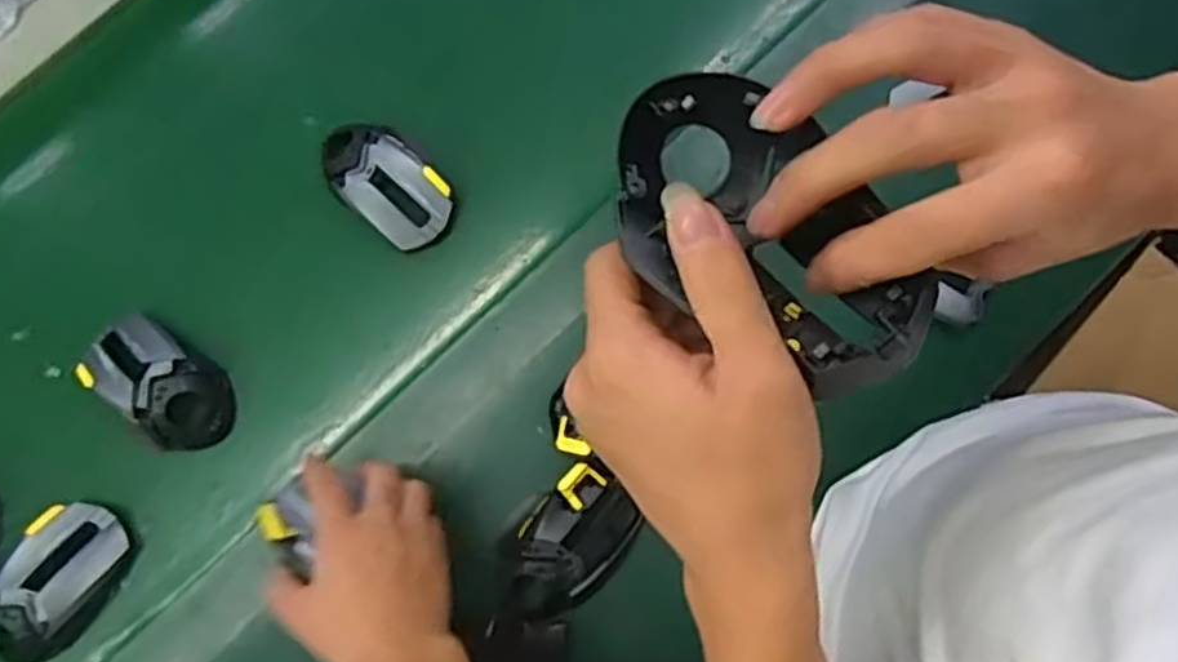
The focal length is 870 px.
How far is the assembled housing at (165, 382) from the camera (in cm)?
63.6
